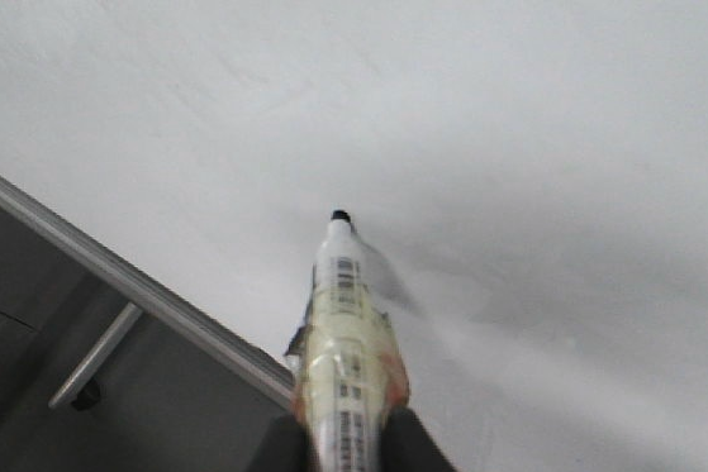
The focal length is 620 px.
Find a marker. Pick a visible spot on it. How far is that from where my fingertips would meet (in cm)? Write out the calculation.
Where the fingertips would meet: at (349, 458), depth: about 11.7 cm
Marker: at (345, 361), depth: about 12.0 cm
Ahead = object depth - fingertip depth = 12.0 - 11.7 = 0.3 cm
Right of the fingertips: about -0.1 cm
Down from the fingertips: about -1.8 cm
Straight-line distance = sqrt(ahead^2 + right^2 + down^2) = sqrt(0.3^2 + (-0.1)^2 + (-1.8)^2) = 1.8 cm
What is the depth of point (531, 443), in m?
0.182
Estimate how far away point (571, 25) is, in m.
0.115
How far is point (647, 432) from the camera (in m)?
0.154
